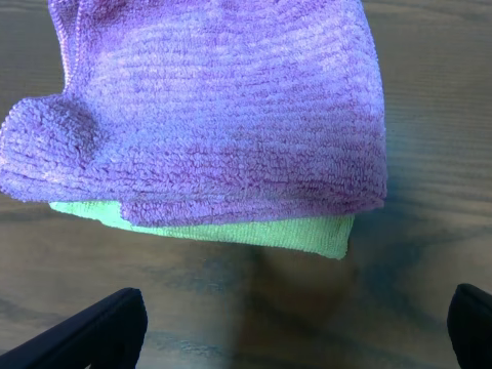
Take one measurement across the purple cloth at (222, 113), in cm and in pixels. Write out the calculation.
Real size: about 15.6 cm
Endpoints: (9, 113), (383, 113)
Apparent size = 383 - 9 = 374 px
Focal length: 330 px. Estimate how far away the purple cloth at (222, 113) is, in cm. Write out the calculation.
Distance = focal length * real size / apparent size = 330 * 15.6 / 374 = 13.8 cm
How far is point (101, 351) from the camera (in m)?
0.076
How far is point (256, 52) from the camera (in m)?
0.177
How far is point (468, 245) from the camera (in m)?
0.194
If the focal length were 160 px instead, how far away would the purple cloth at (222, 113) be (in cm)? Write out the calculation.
Distance = focal length * real size / apparent size = 160 * 15.6 / 374 = 6.7 cm
